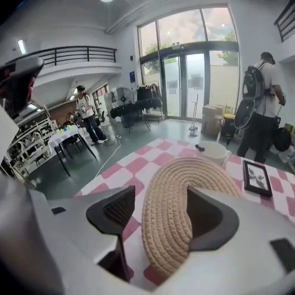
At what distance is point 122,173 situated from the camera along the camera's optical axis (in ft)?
1.05

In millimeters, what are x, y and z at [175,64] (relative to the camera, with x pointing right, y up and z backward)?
(851, 2793, -2138)

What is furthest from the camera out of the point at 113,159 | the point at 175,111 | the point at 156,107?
the point at 175,111

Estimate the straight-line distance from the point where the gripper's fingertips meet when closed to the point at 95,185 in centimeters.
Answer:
27.7

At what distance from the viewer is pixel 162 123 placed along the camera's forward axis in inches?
120.79

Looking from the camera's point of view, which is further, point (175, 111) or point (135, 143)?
point (175, 111)

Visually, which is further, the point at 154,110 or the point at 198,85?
the point at 154,110

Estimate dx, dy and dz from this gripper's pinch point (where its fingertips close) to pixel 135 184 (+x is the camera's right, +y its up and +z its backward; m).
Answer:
(-0.050, -0.068, -0.162)

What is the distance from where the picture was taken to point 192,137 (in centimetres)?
189.3

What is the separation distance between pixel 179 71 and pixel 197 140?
7.983 feet

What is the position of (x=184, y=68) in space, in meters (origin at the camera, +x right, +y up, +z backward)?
(1.086, 2.561, -2.055)

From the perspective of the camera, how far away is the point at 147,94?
2867mm

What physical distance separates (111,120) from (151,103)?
327.3 cm

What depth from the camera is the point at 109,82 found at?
4129 mm

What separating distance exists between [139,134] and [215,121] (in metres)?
2.12

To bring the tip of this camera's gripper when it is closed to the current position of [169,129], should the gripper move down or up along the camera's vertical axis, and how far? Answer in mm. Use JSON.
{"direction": "up", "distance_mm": 605}

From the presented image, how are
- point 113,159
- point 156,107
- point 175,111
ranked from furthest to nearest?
point 175,111 > point 156,107 > point 113,159

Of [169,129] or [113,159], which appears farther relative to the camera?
[169,129]

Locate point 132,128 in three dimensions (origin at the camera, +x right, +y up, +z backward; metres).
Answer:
(-0.550, 0.663, -3.079)

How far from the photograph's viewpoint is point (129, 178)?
0.29 m

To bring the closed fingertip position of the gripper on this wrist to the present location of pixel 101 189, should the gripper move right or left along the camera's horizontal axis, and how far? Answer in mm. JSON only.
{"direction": "left", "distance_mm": 168}

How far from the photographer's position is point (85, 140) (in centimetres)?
164.7

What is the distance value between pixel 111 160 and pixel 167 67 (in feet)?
11.29

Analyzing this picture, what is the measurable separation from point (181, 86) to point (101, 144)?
317.3 centimetres

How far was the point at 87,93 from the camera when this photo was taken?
6.39 metres

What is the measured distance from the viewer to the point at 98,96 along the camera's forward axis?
19.630 feet

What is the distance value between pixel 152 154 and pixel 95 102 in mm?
8586
